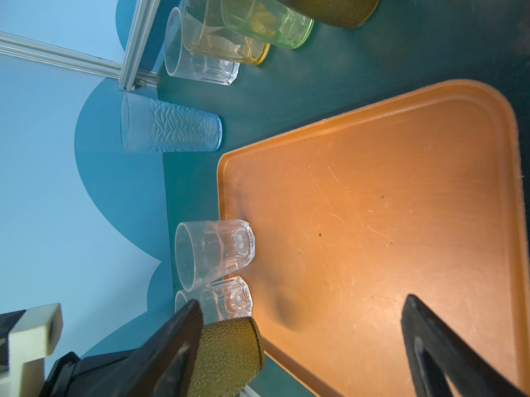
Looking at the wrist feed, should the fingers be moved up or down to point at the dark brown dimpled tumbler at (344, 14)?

up

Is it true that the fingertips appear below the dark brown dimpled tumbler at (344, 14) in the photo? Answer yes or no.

yes

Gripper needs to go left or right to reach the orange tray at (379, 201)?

right

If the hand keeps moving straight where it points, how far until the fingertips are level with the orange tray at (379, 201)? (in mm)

about 103 mm

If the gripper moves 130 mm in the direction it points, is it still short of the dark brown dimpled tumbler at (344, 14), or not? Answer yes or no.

yes

